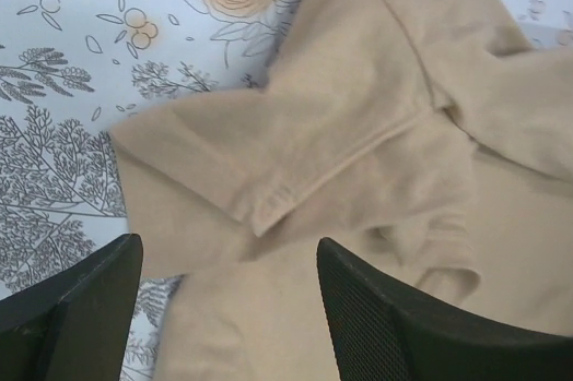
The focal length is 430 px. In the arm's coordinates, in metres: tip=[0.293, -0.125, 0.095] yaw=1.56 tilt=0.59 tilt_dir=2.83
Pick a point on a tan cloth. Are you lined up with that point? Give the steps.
Tan cloth: pixel (405, 60)
Where the gripper would land: (201, 191)
Offset right in the image ≈ 0.077 m
Offset up in the image ≈ 0.062 m
Image right, in the arm's axes = (cos(yaw), sin(yaw)) = (cos(1.56), sin(1.56)) = (0.011, 1.000)
Image up, in the arm's axes = (-sin(yaw), cos(yaw)) = (-1.000, 0.011)
Move = offset right * image right + offset up * image up = 0.077 * (0.011, 1.000) + 0.062 * (-1.000, 0.011) = (-0.061, 0.078) m
Goal = tip + move = (0.293, -0.125) + (-0.061, 0.078) = (0.232, -0.047) m
Length of the move = sqrt((-0.061)^2 + 0.078^2) = 0.099 m
Lined up (within 0.02 m)? 0.099 >= 0.02, so no
